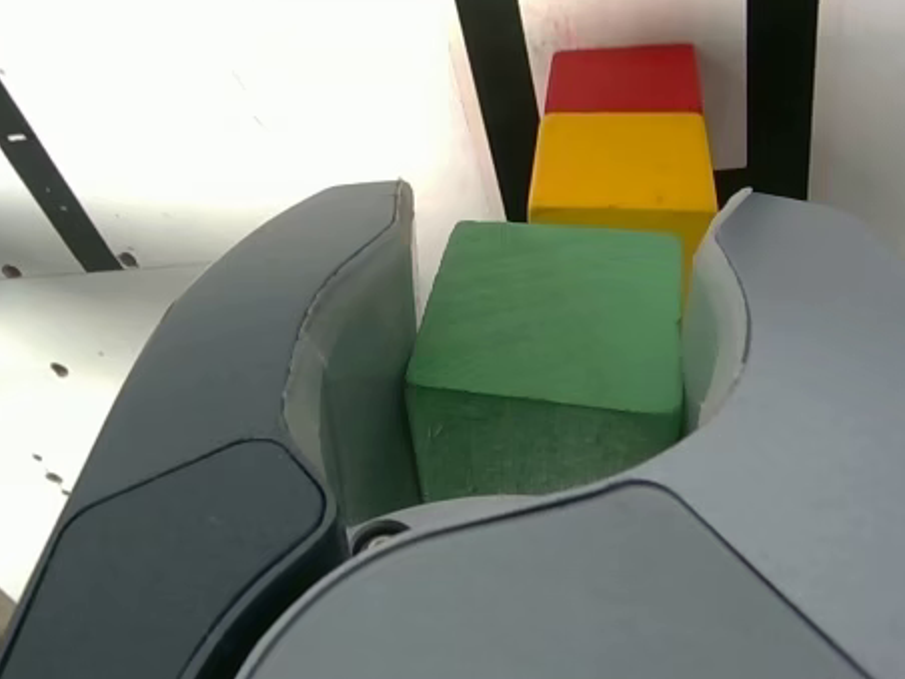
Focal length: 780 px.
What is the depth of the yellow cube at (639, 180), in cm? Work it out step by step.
Physical size ≈ 4.0 cm
Edges: (536, 163), (714, 193)
Size in the image = √((714 - 536)² + (193 - 163)²) = 181 px
Depth = focal length × physical size / size in the image = 780 × 4.0 / 181 = 17.2 cm
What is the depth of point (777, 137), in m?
0.237
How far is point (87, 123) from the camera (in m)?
0.287
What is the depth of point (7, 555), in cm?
57.9
